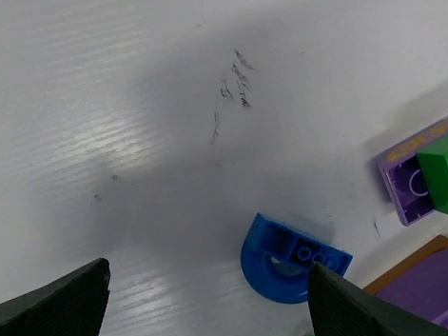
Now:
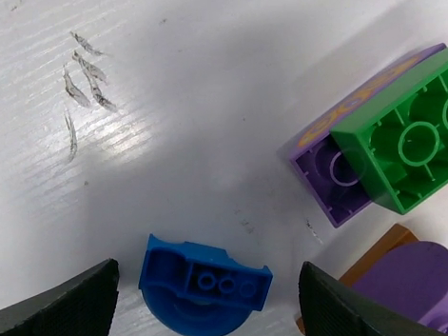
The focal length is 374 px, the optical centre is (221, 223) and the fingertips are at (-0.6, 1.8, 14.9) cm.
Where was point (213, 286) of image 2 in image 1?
[308, 258]
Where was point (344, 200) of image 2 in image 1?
[410, 207]
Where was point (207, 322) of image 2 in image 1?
[290, 289]
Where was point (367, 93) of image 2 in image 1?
[442, 130]
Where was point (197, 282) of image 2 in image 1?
[297, 253]
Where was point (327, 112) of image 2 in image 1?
[406, 140]
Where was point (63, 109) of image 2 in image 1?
[214, 106]
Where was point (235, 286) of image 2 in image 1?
[324, 260]
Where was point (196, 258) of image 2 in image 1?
[301, 234]
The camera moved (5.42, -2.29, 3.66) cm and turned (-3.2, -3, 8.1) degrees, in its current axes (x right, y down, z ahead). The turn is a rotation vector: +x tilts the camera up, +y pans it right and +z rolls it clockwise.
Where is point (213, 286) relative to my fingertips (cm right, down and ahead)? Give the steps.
Match in image 1: (308, 258)
Lens distortion: small
Corrected for the turn = (308, 258) rotated by (3.2, 3, -8.1) degrees = (331, 223)
Parallax in x = 331 - 213 = 118 px
Pixels from centre = 331 - 221 = 110 px
Depth = (focal length * move right - pixels from centre * move ahead) / parallax = (374 * 5.42 - 110 * 3.66) / 118 = (2027.08 - 402.6) / 118 = 1624.48 / 118 = 13.8 cm
Right of the camera = (x - centre x) * depth / focal length = (213 - 221) * 13.8 / 374 = -0.3 cm
Down from the camera = (y - centre y) * depth / focal length = (286 - 223) * 13.8 / 374 = 2.3 cm
Offset = (right, down, depth) - fingertips = (-0.3, 2.3, 13.8) - (-0.6, 1.8, 14.9) = (0.3, 0.5, -1.1) cm
Is that point where the fingertips would close? yes
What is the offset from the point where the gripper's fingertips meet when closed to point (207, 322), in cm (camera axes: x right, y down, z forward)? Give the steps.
Match in image 1: (290, 289)
Lens distortion: small
Corrected for the turn = (290, 289) rotated by (3.2, 3, -8.1) degrees = (317, 257)
Parallax in x = 317 - 207 = 110 px
Pixels from centre = 317 - 221 = 96 px
Depth = (focal length * move right - pixels from centre * move ahead) / parallax = (374 * 5.42 - 96 * 3.66) / 110 = (2027.08 - 351.36) / 110 = 1675.72 / 110 = 15.2 cm
Right of the camera = (x - centre x) * depth / focal length = (207 - 221) * 15.2 / 374 = -0.6 cm
Down from the camera = (y - centre y) * depth / focal length = (322 - 223) * 15.2 / 374 = 4.0 cm
Offset = (right, down, depth) - fingertips = (-0.6, 4.0, 15.2) - (-0.6, 1.8, 14.9) = (0.0, 2.2, 0.3) cm
Is that point where the fingertips would close? maybe
